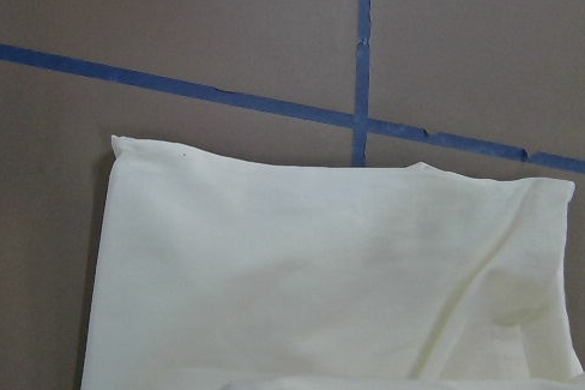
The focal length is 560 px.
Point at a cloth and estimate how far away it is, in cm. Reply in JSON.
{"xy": [243, 271], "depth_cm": 33.2}
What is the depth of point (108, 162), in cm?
33.8
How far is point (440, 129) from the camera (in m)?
0.391
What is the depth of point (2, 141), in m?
0.328
